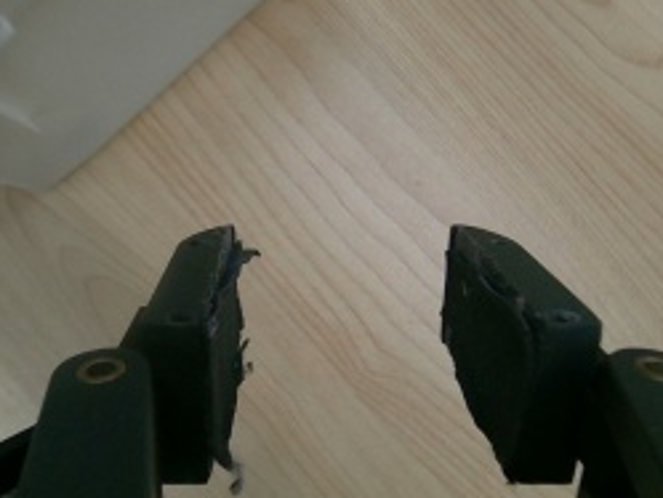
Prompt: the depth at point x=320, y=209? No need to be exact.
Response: 22 centimetres.

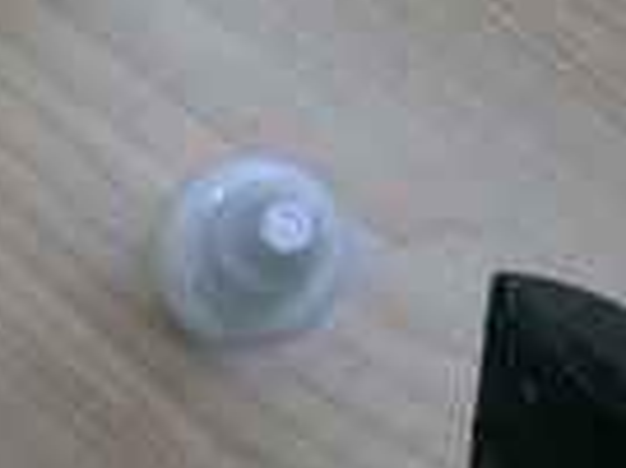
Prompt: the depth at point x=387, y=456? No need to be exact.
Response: 21 centimetres.

